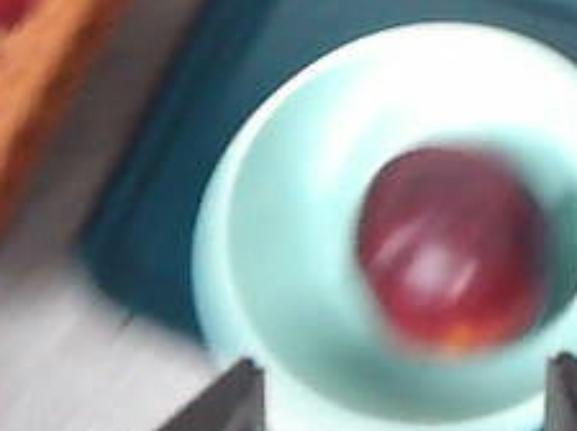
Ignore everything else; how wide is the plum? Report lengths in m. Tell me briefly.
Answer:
Around 0.050 m across.
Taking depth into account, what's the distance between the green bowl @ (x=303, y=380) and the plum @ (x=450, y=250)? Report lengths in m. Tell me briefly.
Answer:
They're about 0.054 m apart.
